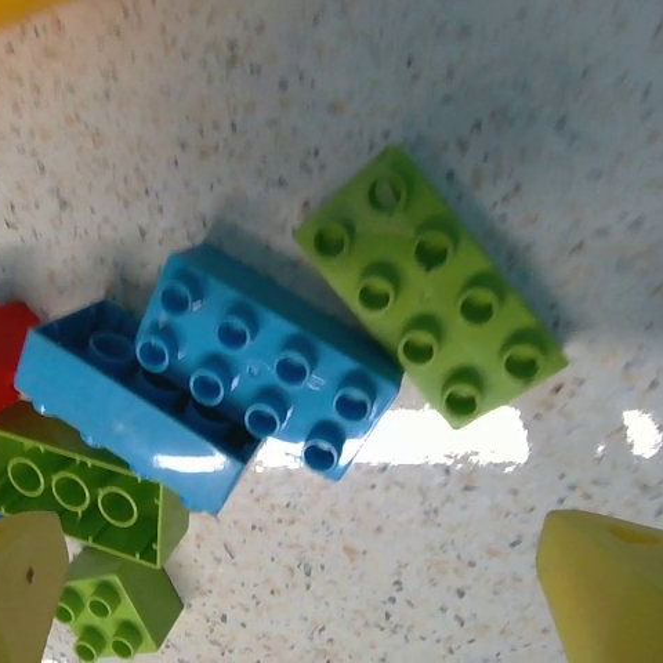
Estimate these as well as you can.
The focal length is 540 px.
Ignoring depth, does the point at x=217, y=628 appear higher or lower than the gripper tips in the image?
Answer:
lower
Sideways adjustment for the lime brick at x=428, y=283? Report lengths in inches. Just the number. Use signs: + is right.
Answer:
+1.2
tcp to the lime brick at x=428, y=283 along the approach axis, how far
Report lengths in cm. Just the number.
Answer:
4.8
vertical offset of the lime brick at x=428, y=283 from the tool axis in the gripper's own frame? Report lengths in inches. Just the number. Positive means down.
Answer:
-1.1
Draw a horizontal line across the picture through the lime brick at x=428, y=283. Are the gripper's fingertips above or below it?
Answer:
below
